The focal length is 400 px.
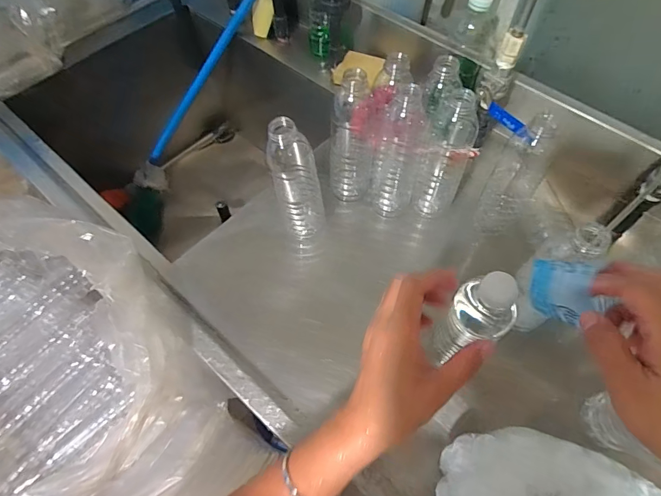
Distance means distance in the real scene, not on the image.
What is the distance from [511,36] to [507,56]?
2.4 cm

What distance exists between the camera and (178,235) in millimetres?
1187

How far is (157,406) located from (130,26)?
804mm

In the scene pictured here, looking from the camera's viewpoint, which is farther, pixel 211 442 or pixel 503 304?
pixel 211 442

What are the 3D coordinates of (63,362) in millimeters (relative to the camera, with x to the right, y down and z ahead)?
(-446, 192, 692)

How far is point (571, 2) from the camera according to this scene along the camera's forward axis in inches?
23.41

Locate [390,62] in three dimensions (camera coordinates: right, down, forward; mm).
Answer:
(76, -231, 504)

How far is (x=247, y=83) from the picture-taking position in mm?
1149

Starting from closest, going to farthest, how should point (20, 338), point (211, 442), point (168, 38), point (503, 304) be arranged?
point (503, 304)
point (211, 442)
point (20, 338)
point (168, 38)

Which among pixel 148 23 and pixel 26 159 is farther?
pixel 148 23

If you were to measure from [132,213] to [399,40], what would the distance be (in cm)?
75.6

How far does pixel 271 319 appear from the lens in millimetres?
582

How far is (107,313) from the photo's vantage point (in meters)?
0.726

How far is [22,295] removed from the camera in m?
0.699

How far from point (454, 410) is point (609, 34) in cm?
59.1

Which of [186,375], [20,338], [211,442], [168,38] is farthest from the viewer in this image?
[168,38]

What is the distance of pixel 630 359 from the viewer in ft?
0.779

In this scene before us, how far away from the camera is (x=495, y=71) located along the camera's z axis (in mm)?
547

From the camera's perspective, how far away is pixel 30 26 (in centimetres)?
78.3

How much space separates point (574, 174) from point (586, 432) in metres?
0.439

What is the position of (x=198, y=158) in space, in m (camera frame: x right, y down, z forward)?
(-0.379, -0.257, 1.182)

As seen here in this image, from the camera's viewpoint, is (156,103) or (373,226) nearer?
(373,226)

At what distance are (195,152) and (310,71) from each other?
1.456 ft
